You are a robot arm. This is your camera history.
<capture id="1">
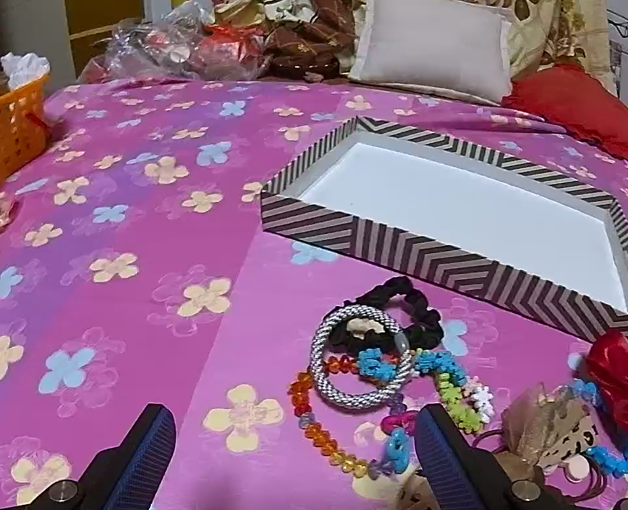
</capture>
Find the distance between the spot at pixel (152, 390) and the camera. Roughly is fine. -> 20 cm.
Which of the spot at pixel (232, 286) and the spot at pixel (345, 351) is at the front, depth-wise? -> The spot at pixel (345, 351).
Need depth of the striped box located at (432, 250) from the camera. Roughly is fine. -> 27 cm.
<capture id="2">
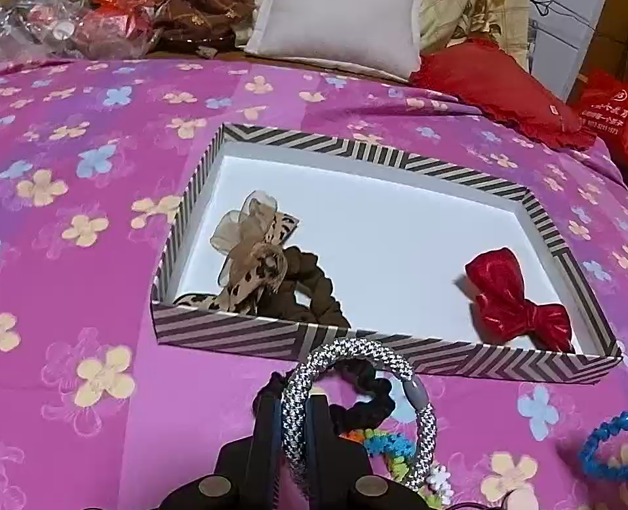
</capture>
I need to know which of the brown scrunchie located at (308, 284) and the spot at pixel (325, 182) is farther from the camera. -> The spot at pixel (325, 182).
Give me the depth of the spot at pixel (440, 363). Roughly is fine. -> 22 cm.
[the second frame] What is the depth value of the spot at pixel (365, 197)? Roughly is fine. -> 36 cm.
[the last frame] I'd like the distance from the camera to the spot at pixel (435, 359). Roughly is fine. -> 22 cm.
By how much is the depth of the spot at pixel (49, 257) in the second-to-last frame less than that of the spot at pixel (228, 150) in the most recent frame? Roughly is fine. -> 7 cm.
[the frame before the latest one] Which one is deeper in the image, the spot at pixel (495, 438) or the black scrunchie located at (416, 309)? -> The black scrunchie located at (416, 309).
